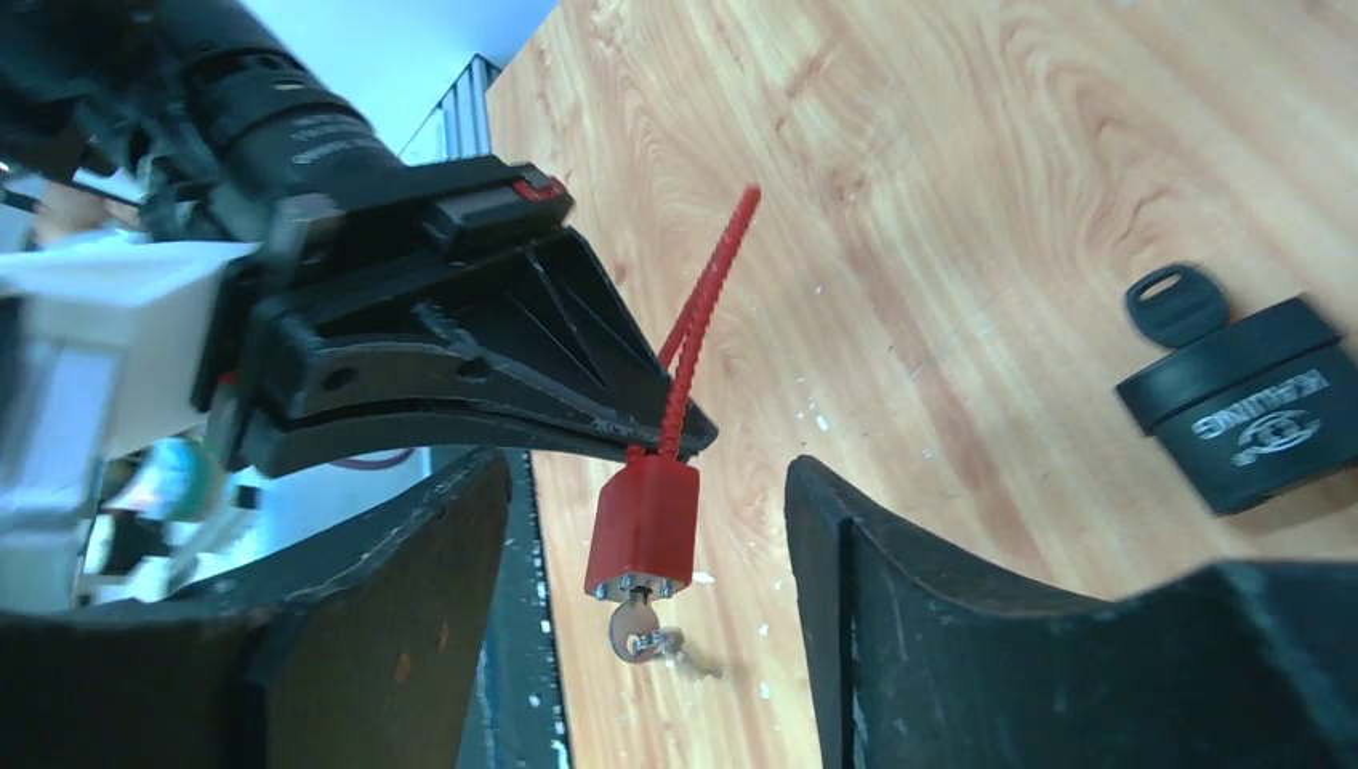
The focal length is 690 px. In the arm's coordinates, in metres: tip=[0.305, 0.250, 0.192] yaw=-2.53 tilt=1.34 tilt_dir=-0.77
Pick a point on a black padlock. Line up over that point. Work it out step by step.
Black padlock: at (1241, 401)
Spot straight below the gripper: (939, 556)
Error right in the image: about 0.106 m
Error up in the image: about 0.031 m
Image right, in the arm's axes = (cos(yaw), sin(yaw)) = (cos(-2.53), sin(-2.53)) = (-0.819, -0.574)
Image up, in the arm's axes = (-sin(yaw), cos(yaw)) = (0.574, -0.819)
Move = error right * image right + error up * image up = 0.106 * (-0.819, -0.574) + 0.031 * (0.574, -0.819) = (-0.069, -0.086) m
Goal = tip + move = (0.305, 0.250) + (-0.069, -0.086) = (0.236, 0.164) m
Distance to move = sqrt((-0.069)^2 + (-0.086)^2) = 0.110 m
Lined up before the move (within 0.02 m)? 0.110 >= 0.02, so no
